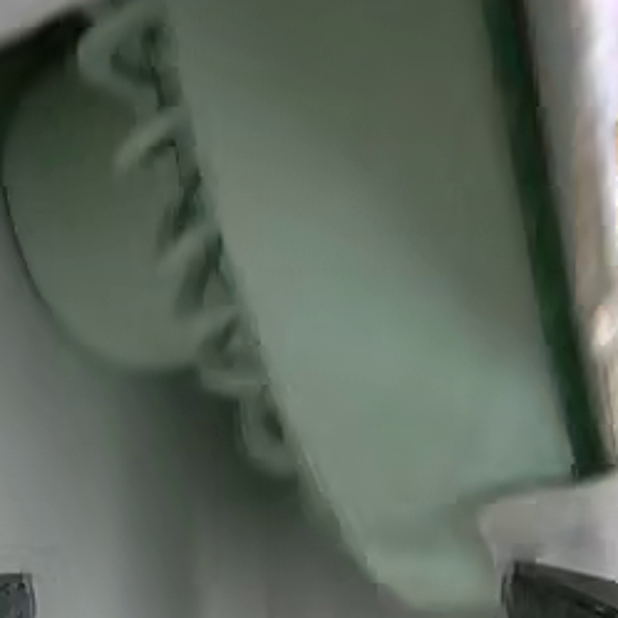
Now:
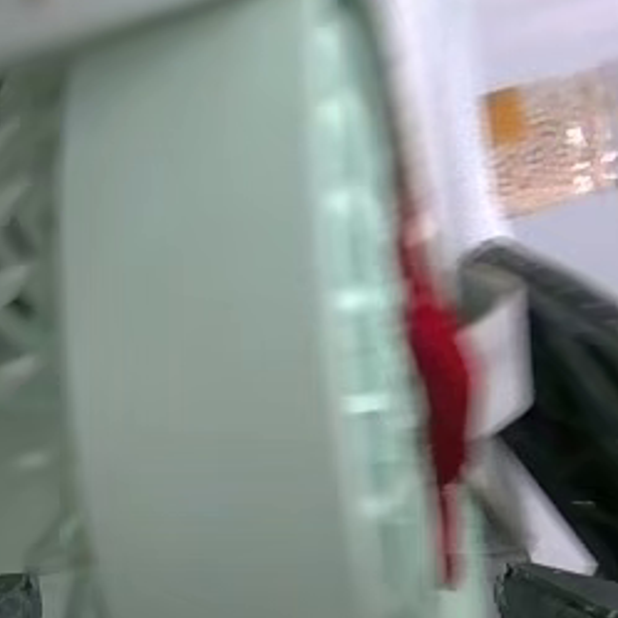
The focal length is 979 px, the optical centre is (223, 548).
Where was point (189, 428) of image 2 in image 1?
moved
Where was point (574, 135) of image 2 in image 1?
out of view
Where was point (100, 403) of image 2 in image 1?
moved
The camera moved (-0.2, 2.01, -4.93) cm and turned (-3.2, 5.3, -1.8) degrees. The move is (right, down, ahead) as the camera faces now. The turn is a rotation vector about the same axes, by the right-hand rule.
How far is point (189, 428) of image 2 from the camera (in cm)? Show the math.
In image 1: it moved, so can't triangulate
Estimated depth ≈ 7.9 cm
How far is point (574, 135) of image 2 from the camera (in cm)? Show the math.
In image 1: out of view, so can't triangulate
Estimated depth ≈ 44.8 cm
